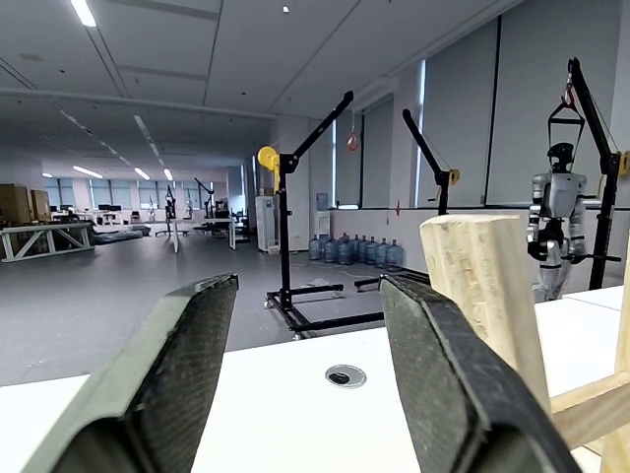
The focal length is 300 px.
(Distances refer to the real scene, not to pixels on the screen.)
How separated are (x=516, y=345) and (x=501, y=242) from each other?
40 mm

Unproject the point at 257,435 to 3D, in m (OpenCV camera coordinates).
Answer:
(-0.062, 0.190, 0.322)

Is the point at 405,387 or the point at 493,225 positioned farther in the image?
the point at 493,225

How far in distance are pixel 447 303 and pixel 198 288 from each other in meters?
0.062

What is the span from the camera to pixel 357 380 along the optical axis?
41.8cm

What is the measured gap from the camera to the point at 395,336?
86 mm

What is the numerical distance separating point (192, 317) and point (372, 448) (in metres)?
0.309

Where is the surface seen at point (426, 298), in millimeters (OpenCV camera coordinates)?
(28, 10, 74)

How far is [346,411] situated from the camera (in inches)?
14.11

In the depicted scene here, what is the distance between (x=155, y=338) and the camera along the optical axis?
6.1 cm

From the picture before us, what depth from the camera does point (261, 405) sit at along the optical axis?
14.55 inches

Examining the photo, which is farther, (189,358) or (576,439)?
(576,439)

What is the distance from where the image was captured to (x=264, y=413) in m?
0.355

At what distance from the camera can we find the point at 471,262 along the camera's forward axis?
11.7 centimetres

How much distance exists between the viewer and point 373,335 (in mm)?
552

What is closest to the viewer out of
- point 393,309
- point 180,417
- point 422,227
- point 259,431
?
point 180,417

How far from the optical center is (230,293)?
0.318 feet

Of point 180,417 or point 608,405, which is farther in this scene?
point 608,405

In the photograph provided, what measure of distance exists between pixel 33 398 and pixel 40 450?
19.07 inches

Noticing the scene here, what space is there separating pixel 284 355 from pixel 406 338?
439mm

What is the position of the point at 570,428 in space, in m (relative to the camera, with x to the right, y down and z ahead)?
(0.133, 0.088, 0.154)

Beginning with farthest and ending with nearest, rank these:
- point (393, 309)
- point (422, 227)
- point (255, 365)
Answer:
point (255, 365), point (422, 227), point (393, 309)
